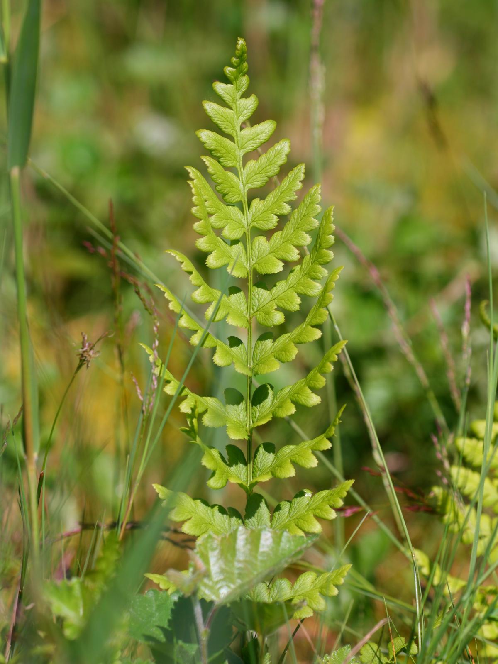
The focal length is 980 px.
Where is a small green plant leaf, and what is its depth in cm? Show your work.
Position in the image: (244, 560)
Edge pixels: (200, 583), (313, 538)
Size in pixels = sqrt((313 - 200)**2 + (583 - 538)**2) = 122 px
Actual size ~ 5.7 cm
Depth = focal length * actual size / size in pixels = 980 * 5.7 / 122 = 45.8 cm
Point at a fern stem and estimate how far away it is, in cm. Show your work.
Position in the image: (249, 325)
Edge pixels: (235, 139), (249, 484)
Size in pixels = sqrt((249 - 235)**2 + (484 - 139)**2) = 345 px
Actual size ~ 18.3 cm
Depth = focal length * actual size / size in pixels = 980 * 18.3 / 345 = 52.0 cm
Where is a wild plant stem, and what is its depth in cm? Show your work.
Position in the image: (26, 362)
Edge pixels: (13, 169), (36, 564)
Size in pixels = sqrt((36 - 13)**2 + (564 - 169)**2) = 396 px
Actual size ~ 19.0 cm
Depth = focal length * actual size / size in pixels = 980 * 19.0 / 396 = 47.0 cm
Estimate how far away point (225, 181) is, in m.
0.513
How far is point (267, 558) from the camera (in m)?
0.453
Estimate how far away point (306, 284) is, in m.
0.508
